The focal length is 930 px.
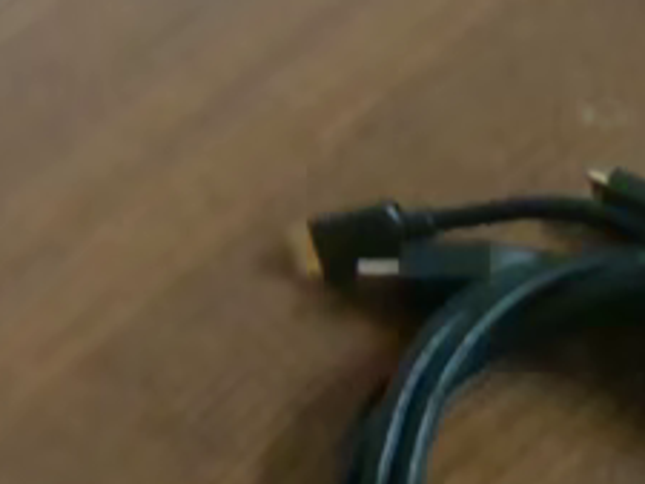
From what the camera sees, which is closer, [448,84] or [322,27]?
[448,84]

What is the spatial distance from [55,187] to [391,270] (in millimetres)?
110

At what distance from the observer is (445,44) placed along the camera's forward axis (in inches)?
11.10

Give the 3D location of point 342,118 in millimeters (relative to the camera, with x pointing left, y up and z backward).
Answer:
(-6, 35, -271)

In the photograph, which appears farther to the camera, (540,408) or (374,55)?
(374,55)

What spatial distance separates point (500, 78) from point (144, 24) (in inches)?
4.65

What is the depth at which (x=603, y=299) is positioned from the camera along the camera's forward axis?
192 mm

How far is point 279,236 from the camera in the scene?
0.25 m

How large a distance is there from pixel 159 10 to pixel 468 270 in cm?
16.0

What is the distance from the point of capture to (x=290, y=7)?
30.3 centimetres

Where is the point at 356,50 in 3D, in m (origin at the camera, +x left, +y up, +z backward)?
(-0.010, 0.057, -0.287)

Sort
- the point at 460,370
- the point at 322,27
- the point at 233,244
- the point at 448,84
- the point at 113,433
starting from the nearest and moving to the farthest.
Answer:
the point at 460,370, the point at 113,433, the point at 233,244, the point at 448,84, the point at 322,27

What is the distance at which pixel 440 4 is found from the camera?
0.960 feet

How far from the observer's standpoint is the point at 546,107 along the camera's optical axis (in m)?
0.26

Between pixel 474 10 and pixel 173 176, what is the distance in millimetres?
103

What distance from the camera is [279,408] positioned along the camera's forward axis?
0.720 feet

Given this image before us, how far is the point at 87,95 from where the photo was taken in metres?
0.29

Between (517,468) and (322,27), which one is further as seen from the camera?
(322,27)

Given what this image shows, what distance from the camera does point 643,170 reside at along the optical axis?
24.3 centimetres

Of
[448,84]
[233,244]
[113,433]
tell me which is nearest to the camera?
[113,433]

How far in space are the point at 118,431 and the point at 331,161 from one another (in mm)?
94

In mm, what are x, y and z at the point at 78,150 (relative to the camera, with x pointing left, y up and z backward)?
(73, 27, -282)
